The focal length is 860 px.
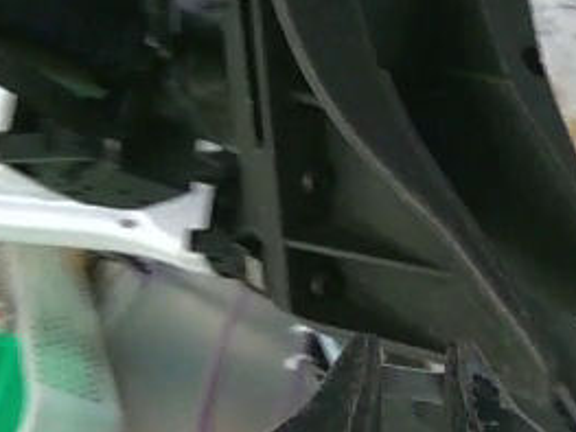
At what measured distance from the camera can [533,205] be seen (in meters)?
0.219

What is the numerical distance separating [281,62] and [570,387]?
1.026 feet

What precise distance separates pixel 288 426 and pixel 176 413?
2.214ft

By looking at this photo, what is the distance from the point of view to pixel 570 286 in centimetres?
21.5

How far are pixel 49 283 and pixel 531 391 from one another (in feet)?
2.451

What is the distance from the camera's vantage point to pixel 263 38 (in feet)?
0.680

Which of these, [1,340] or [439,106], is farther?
[1,340]

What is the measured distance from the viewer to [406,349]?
0.706 ft

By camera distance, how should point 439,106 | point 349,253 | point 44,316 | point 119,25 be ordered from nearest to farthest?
point 349,253, point 439,106, point 119,25, point 44,316

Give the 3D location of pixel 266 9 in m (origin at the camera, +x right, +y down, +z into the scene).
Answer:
(-0.004, -0.048, 0.206)

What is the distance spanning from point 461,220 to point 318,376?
43.5cm

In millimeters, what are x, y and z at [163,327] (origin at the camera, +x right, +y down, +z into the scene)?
(-112, 104, 814)

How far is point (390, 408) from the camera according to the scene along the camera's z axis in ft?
1.777

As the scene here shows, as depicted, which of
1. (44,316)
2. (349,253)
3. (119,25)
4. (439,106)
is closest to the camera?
(349,253)

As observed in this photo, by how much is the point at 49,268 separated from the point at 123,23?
665 mm

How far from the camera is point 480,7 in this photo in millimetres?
220

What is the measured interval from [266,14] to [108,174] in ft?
0.461

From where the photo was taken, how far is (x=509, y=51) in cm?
22.1

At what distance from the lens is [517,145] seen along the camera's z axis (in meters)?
0.218

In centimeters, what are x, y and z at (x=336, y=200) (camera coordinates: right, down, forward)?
(1.3, -0.4, 22.6)

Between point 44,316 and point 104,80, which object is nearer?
point 104,80

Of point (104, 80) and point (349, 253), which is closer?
point (349, 253)

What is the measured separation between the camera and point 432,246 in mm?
199
